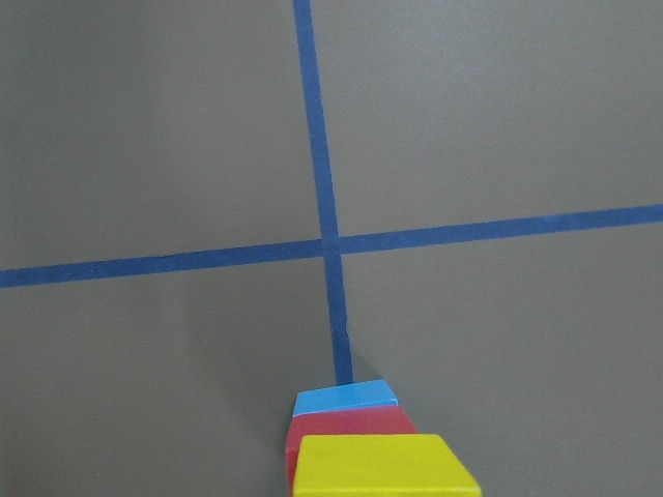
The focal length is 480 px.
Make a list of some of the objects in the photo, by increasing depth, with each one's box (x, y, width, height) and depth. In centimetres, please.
- yellow block: [292, 434, 189, 63]; 14.2 cm
- red block: [286, 406, 133, 85]; 20.4 cm
- blue block: [293, 380, 105, 36]; 24.1 cm

